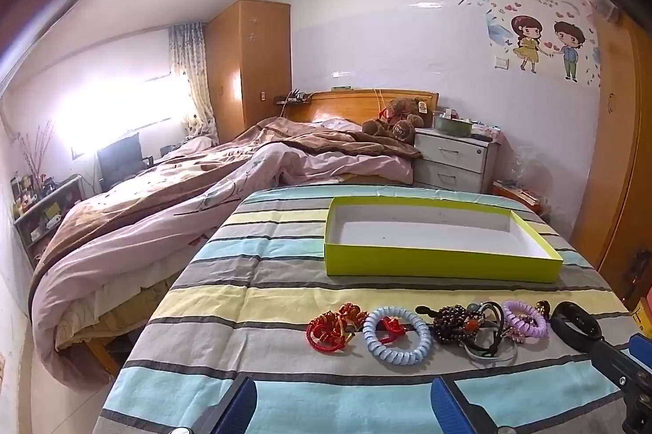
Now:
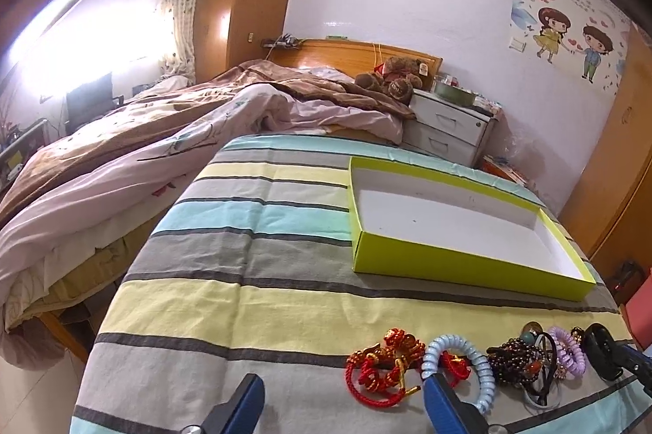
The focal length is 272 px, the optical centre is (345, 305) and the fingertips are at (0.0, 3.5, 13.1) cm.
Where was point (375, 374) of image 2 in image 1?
[326, 330]
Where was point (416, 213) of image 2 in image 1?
[388, 233]
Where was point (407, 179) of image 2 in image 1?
[384, 208]
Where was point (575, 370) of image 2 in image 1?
[532, 333]
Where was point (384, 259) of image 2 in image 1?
[347, 263]
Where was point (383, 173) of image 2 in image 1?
[362, 206]
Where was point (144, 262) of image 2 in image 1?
[183, 279]
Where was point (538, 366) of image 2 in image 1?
[475, 324]
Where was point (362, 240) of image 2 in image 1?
[326, 250]
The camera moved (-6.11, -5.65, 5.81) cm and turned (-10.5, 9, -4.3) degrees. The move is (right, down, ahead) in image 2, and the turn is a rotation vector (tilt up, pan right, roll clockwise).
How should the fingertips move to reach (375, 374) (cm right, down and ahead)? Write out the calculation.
Match in image 1: (326, 330)
Lens distortion: small
With the camera's turn undone = (326, 330) rotated by (10.5, -9, 4.3) degrees = (282, 277)
Disparity in y = 277 - 374 = -97 px
Pixels from centre = 277 - 305 = -28 px
Depth = (focal length * move down - pixels from centre * move ahead) / disparity = (272 * (-5.65) - (-28) * 5.81) / (-97) = (-1536.8 - (-162.68)) / (-97) = -1374.12 / (-97) = 14.2 cm
Right of the camera = (x - centre x) * depth / focal length = (375 - 345) * 14.2 / 272 = 1.6 cm
Down from the camera = (y - centre y) * depth / focal length = (374 - 305) * 14.2 / 272 = 3.6 cm
From the fingertips = (right, down, depth) - fingertips = (1.6, 3.6, 14.2) - (0.0, 3.5, 13.1) = (1.6, 0.1, 1.1) cm
Would closing now pinch that exact spot? maybe
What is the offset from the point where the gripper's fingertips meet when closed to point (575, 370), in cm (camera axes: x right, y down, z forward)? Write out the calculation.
Match in image 1: (532, 333)
Lens distortion: too large to triangulate
Depth by eye: about 15.2 cm
Right of the camera: about 18.1 cm
Down from the camera: about 5.1 cm
From the fingertips = (right, down, depth) - fingertips = (18.1, 5.1, 15.2) - (0.0, 3.5, 13.1) = (18.1, 1.6, 2.1) cm
Would closing now pinch that exact spot? no
